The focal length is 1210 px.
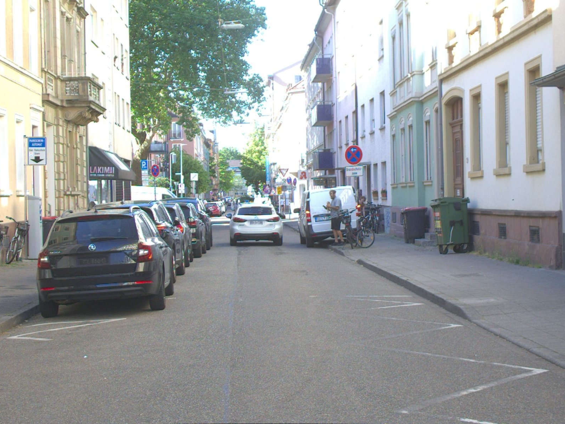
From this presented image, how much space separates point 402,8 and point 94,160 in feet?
41.8

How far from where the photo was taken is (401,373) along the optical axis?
1085 centimetres

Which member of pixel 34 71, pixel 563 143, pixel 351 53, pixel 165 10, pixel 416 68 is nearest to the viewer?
pixel 563 143

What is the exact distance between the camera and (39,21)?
3453 centimetres

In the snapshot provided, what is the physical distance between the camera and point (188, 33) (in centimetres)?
7847

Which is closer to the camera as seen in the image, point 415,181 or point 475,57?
point 475,57

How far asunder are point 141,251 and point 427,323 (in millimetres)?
3904

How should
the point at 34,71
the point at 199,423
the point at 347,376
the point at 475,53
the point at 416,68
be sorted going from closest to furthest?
the point at 199,423 < the point at 347,376 < the point at 475,53 < the point at 34,71 < the point at 416,68

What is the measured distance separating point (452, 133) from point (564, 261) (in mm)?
12003

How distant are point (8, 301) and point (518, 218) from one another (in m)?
11.4

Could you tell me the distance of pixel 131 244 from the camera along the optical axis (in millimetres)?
16252

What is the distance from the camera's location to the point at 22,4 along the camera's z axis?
3180 cm

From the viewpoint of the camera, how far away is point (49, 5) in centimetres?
3594

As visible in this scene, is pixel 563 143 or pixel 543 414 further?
pixel 563 143

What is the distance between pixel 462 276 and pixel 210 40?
5946 centimetres

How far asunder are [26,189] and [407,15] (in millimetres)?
15801

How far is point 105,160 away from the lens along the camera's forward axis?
4651cm

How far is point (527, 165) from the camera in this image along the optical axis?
2479 cm

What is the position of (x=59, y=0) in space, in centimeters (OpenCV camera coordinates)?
(-700, -660, 3782)

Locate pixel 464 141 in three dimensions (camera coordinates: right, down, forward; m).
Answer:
(4.94, -1.91, 32.92)

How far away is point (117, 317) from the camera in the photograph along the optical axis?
55.2 feet

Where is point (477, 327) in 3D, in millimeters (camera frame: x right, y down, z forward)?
(2391, 1412, 14924)

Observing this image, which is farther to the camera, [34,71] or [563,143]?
[34,71]
